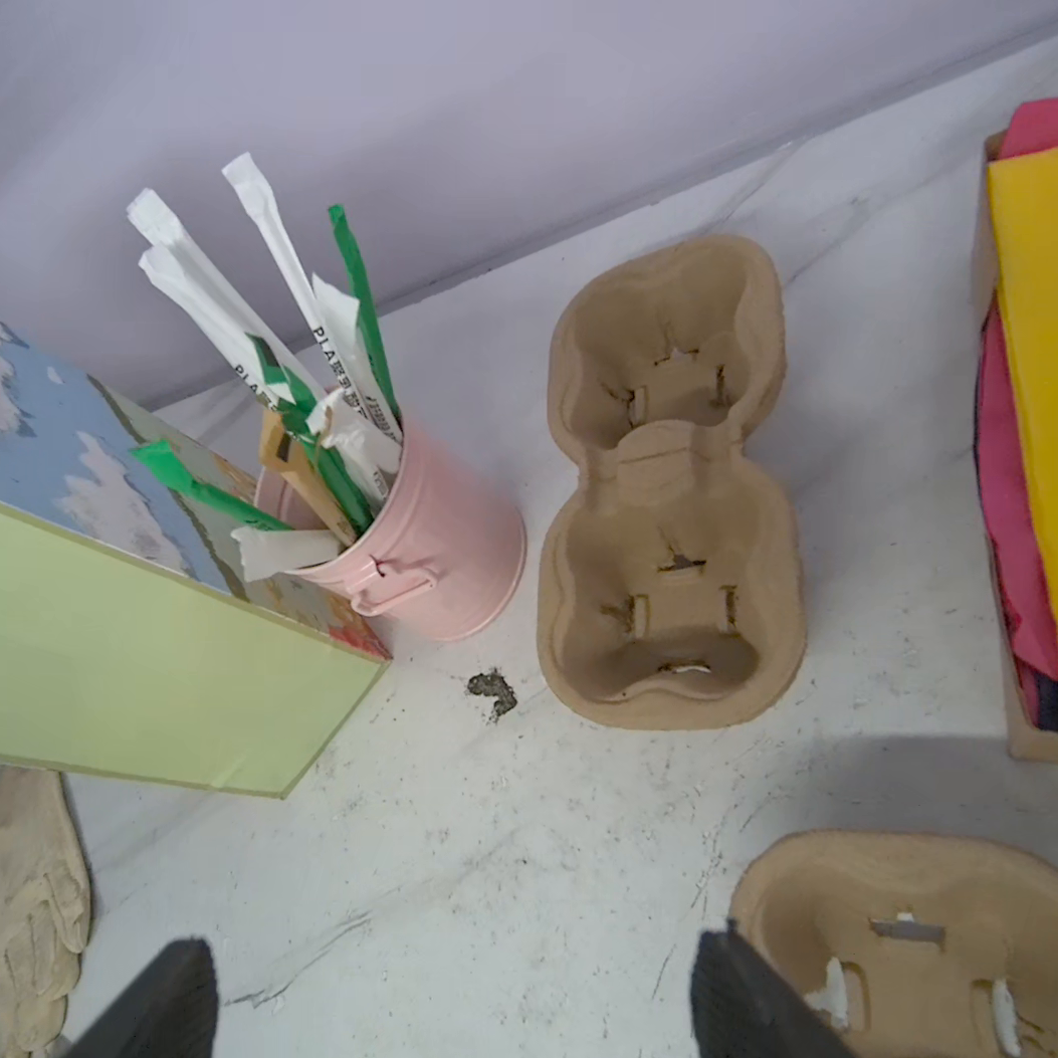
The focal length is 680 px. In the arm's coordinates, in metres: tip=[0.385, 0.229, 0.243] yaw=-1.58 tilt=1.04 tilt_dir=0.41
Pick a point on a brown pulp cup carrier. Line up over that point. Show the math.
Brown pulp cup carrier: at (668, 571)
Where the gripper would land: (773, 940)
Error right in the image: about -0.012 m
Error up in the image: about 0.145 m
Image right, in the arm's axes = (cos(yaw), sin(yaw)) = (cos(-1.58), sin(-1.58)) = (-0.009, -1.000)
Image up, in the arm's axes = (-sin(yaw), cos(yaw)) = (1.000, -0.009)
Move = error right * image right + error up * image up = -0.012 * (-0.009, -1.000) + 0.145 * (1.000, -0.009) = (0.145, 0.011) m
Goal = tip + move = (0.385, 0.229) + (0.145, 0.011) = (0.530, 0.240) m
Distance to move = sqrt(0.145^2 + 0.011^2) = 0.145 m
Lined up already (within 0.02 m)? 0.145 >= 0.02, so no
